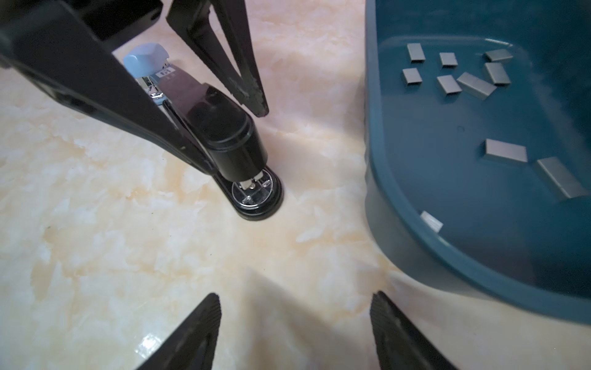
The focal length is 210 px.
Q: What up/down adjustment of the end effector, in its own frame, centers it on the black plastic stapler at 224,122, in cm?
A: The gripper's vertical error to the black plastic stapler at 224,122, expressed in its own frame, is 6.8 cm up.
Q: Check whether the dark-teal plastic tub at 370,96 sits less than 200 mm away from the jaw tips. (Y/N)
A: Y
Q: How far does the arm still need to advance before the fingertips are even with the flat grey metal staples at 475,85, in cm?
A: The flat grey metal staples at 475,85: 12.4 cm.
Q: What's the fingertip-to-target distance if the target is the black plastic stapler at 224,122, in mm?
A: Around 86 mm to the black plastic stapler at 224,122.
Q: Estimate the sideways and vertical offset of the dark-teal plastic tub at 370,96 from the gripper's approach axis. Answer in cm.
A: To line the gripper up with the dark-teal plastic tub at 370,96 in its own frame, it should move 3.6 cm to the right and 7.9 cm up.
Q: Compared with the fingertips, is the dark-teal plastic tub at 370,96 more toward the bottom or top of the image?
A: The dark-teal plastic tub at 370,96 is nearer the top of the image than the fingertips.
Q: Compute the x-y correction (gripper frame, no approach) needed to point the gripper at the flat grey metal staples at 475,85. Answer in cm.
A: The in-plane displacement from the gripper axis to the flat grey metal staples at 475,85 amounts to 15.2 cm to the right and 8.0 cm up.
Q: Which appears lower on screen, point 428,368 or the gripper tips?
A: Point 428,368 is lower in the photo.
